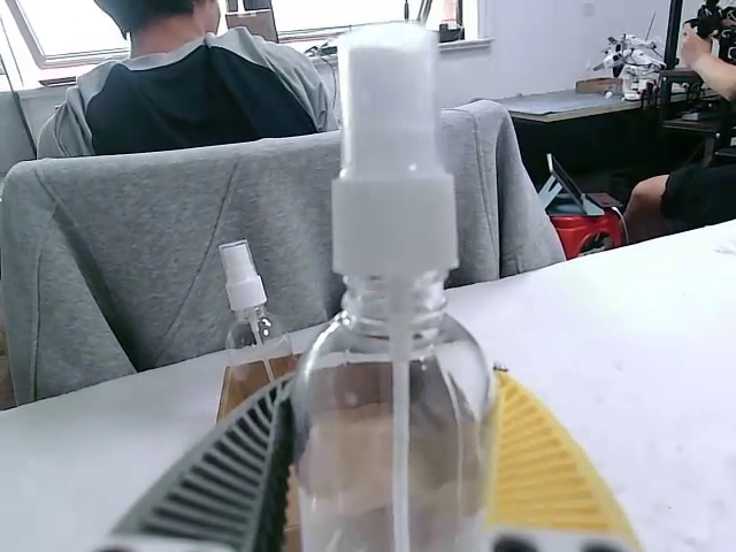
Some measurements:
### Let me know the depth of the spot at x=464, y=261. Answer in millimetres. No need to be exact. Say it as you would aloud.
Five hundred forty-eight millimetres

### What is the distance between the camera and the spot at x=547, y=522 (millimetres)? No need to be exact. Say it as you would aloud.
Eighty-two millimetres

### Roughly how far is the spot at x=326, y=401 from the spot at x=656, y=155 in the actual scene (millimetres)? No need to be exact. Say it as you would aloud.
Two thousand seventy-five millimetres

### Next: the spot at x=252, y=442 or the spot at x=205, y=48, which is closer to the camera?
The spot at x=252, y=442

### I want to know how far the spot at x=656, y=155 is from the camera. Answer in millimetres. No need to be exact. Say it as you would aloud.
One thousand eight hundred forty-eight millimetres

